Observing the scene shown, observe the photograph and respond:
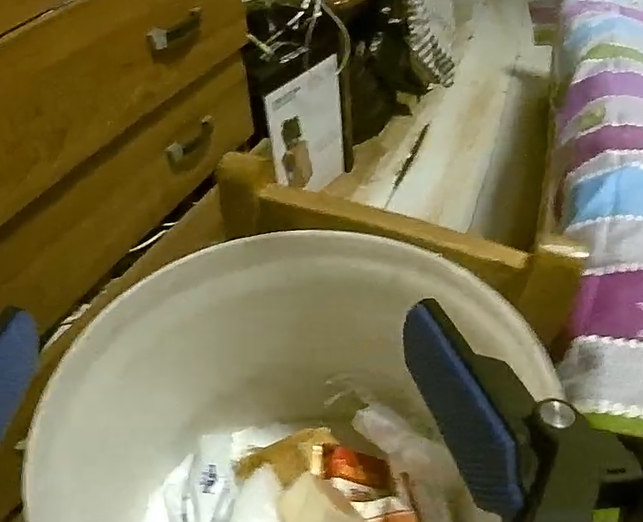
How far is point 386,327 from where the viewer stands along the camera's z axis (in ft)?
1.023

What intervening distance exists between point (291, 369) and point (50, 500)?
0.197 m

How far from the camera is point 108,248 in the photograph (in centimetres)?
66.1

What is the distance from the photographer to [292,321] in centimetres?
32.6

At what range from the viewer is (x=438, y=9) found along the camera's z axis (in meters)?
1.367

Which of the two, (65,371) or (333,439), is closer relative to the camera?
(65,371)

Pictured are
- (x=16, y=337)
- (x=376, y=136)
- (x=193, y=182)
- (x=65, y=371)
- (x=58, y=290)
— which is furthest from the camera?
(x=376, y=136)

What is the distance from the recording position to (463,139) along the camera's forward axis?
130.2cm

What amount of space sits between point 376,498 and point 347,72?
0.931m

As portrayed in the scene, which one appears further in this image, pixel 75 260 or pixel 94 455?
pixel 75 260

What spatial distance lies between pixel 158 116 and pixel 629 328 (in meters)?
0.627

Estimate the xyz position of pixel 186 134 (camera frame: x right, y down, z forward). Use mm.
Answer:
(-203, -192, 735)

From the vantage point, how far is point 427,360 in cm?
10.8

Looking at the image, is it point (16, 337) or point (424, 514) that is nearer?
point (16, 337)

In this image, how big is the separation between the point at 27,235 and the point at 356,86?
0.835m

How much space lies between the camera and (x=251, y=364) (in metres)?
0.348

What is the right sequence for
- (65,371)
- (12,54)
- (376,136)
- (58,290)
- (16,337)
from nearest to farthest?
(16,337)
(65,371)
(12,54)
(58,290)
(376,136)

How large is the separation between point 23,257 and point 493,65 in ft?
5.195

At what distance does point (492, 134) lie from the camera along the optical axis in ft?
4.336

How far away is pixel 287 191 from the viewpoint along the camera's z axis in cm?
34.8

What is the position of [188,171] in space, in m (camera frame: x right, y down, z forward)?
(-0.208, -0.140, 0.771)

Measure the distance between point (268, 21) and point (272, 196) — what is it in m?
0.665

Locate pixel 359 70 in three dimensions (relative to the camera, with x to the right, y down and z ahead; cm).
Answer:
(9.7, -43.3, 111.9)
